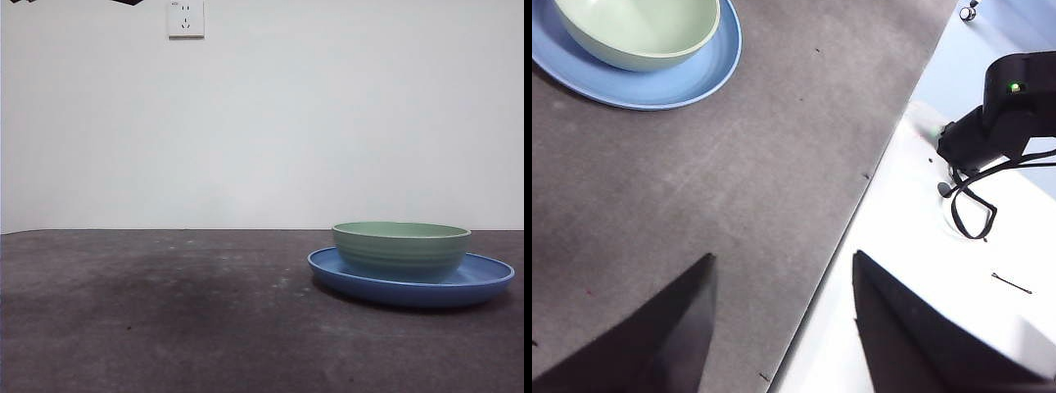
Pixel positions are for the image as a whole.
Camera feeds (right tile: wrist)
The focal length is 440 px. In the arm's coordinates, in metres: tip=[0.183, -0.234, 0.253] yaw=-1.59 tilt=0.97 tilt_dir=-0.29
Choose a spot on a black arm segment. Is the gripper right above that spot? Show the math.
Black arm segment: at (1014, 114)
Spot straight below the gripper: (663, 372)
Gap right in the image ≈ 0.272 m
Gap up in the image ≈ 0.216 m
Image right, in the arm's axes = (cos(yaw), sin(yaw)) = (cos(-1.59), sin(-1.59)) = (-0.019, -1.000)
Image up, in the arm's axes = (-sin(yaw), cos(yaw)) = (1.000, -0.019)
Move = gap right × image right + gap up × image up = 0.272 × (-0.019, -1.000) + 0.216 × (1.000, -0.019) = (0.211, -0.276) m
Target = tip + move = (0.183, -0.234) + (0.211, -0.276) = (0.394, -0.510) m
Distance to move = √(0.211² + (-0.276)²) = 0.347 m
Lined up (within 0.02 m)? 0.347 ≥ 0.02, so no
